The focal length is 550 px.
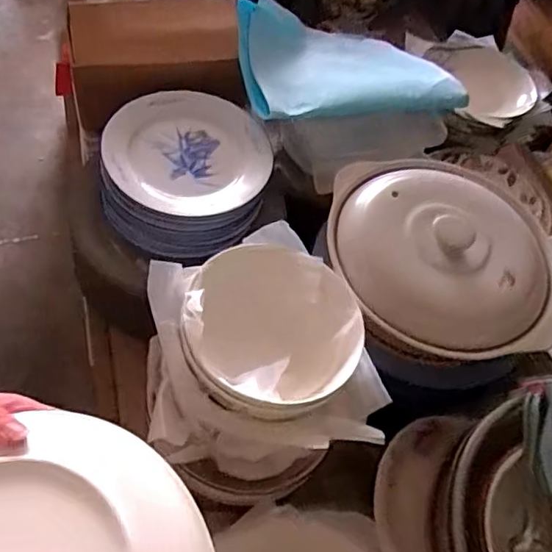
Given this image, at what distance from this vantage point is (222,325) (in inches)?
20.27

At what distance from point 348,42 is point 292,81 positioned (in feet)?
0.54

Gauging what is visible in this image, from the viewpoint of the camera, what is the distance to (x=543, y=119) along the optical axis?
926 millimetres

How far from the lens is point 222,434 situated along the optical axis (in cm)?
49.1

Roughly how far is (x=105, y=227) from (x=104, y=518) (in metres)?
0.39

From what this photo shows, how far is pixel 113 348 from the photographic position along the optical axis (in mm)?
750

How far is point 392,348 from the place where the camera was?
63.5 centimetres

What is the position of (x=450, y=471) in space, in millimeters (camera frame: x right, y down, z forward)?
(156, 175, 568)

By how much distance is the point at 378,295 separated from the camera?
595mm

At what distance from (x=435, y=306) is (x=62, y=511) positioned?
0.39 meters

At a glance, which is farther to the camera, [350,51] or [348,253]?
[350,51]

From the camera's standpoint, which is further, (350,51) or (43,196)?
(43,196)

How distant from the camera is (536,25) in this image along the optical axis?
6.164 ft

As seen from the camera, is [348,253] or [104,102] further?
[104,102]

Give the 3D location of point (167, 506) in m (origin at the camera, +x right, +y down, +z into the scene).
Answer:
(-0.071, 0.144, 0.366)

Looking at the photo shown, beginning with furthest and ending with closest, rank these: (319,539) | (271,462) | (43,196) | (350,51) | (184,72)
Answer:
(43,196) > (350,51) > (184,72) > (319,539) > (271,462)

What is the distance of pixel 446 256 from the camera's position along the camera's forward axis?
0.59 metres

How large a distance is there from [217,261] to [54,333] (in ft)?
4.46

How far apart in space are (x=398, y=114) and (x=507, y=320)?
30.3cm

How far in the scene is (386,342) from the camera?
0.64m

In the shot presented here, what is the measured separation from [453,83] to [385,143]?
0.382ft

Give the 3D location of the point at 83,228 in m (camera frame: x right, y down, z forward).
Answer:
(-0.245, -0.062, 0.673)

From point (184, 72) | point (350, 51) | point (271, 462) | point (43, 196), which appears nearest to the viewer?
point (271, 462)
